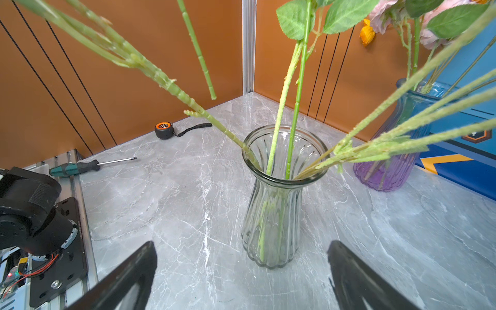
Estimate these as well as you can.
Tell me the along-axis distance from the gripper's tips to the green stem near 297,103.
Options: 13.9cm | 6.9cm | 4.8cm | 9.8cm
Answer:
13.9cm
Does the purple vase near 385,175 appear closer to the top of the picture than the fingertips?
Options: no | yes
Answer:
yes
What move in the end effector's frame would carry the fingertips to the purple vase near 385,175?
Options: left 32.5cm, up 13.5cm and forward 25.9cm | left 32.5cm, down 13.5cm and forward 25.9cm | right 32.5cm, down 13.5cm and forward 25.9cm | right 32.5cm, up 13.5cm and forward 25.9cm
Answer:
right 32.5cm, down 13.5cm and forward 25.9cm
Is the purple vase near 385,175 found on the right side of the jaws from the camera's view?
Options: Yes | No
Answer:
Yes
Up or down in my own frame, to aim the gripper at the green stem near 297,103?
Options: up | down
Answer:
up
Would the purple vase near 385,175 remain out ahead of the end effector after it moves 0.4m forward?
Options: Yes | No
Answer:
No
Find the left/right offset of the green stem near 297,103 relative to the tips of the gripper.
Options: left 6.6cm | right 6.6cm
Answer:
right 6.6cm
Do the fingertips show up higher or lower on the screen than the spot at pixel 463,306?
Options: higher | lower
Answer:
higher
